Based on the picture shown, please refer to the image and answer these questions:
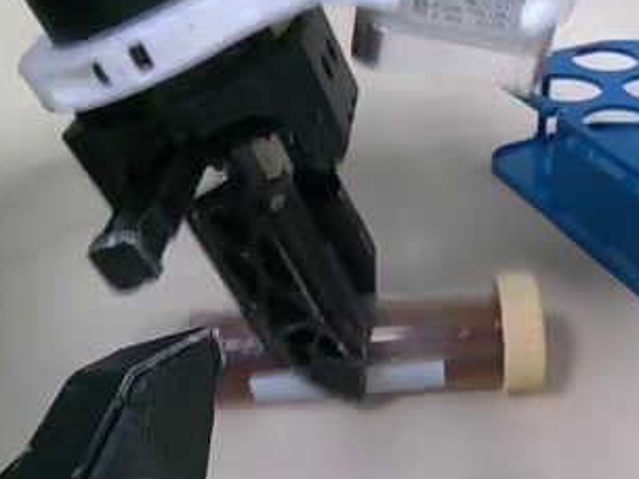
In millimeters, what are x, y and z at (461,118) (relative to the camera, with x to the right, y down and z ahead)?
(65, -54, 383)

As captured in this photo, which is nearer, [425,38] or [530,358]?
[425,38]

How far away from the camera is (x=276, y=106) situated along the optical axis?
7.36 inches

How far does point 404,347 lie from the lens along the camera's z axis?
22.4 cm

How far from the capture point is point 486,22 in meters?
0.161

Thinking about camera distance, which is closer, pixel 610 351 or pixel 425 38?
pixel 425 38

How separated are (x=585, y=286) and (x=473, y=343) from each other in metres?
0.068

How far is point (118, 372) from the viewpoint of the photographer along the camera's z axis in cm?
8.2

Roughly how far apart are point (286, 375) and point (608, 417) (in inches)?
3.51

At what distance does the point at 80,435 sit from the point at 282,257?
127 mm

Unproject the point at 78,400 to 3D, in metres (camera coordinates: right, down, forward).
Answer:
(-0.022, 0.015, 0.077)

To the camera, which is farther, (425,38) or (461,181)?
(461,181)

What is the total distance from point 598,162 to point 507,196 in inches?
1.98

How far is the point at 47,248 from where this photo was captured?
312 millimetres

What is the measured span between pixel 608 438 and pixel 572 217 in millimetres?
111

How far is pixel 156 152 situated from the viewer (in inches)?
7.50

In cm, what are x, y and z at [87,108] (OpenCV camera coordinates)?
(-4.7, -2.6, 18.2)

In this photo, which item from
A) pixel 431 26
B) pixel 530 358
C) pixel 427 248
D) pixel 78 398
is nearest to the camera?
pixel 78 398

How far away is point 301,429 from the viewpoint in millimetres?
220

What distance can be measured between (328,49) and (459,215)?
0.129 metres

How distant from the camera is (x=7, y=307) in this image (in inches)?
11.10

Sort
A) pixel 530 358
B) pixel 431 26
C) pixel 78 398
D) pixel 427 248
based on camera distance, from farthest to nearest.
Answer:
1. pixel 427 248
2. pixel 530 358
3. pixel 431 26
4. pixel 78 398

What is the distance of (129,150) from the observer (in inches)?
7.49
